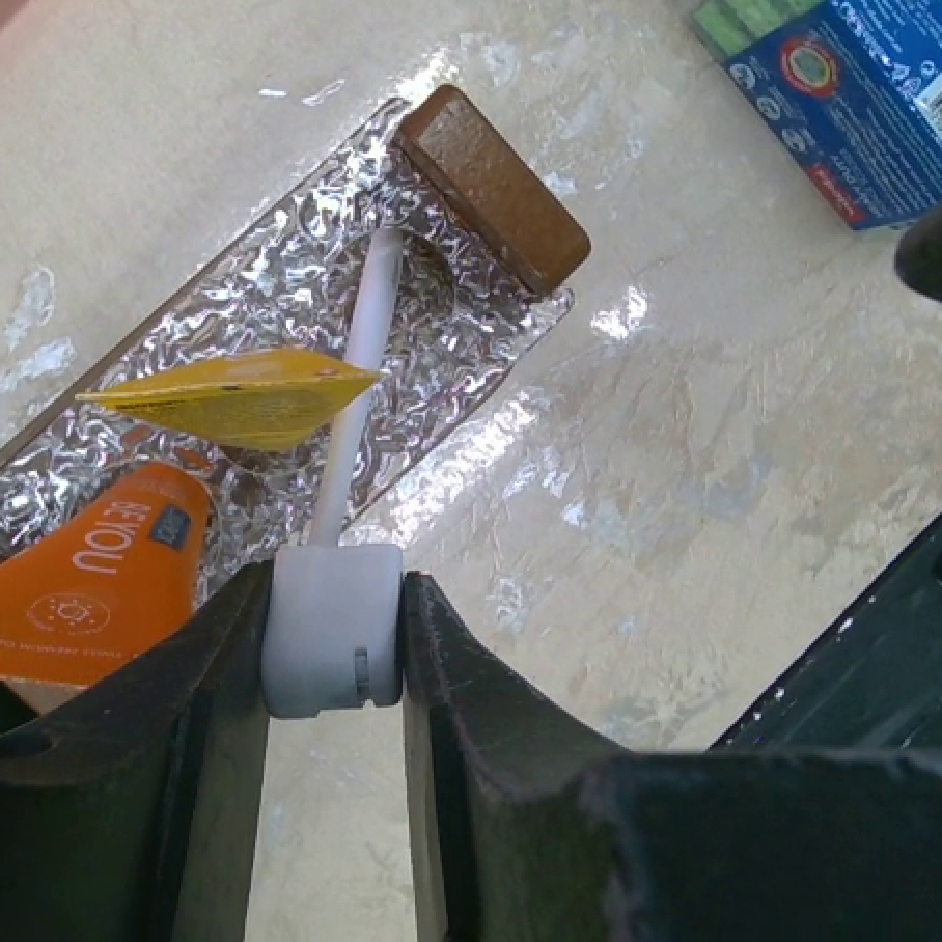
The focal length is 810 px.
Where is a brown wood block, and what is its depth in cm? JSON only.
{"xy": [449, 142], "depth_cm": 20.6}
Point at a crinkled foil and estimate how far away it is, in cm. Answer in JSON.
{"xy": [279, 289], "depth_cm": 21.6}
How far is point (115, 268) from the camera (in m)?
0.297
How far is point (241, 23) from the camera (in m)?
0.294
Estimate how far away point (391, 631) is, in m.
0.124
